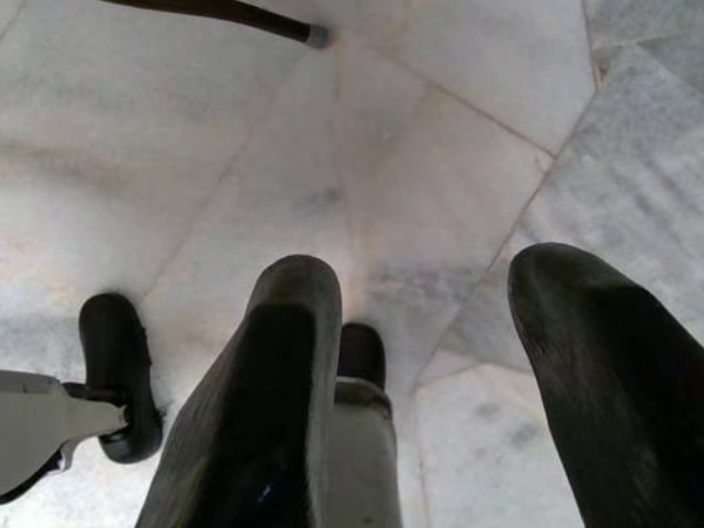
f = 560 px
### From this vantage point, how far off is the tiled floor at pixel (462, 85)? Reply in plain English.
634 mm.

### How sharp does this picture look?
Somewhat soft and grainy.

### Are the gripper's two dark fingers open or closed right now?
The gripper is open, with a clear gap between its fingers.

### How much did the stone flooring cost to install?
I can't tell what the flooring cost from a photo.

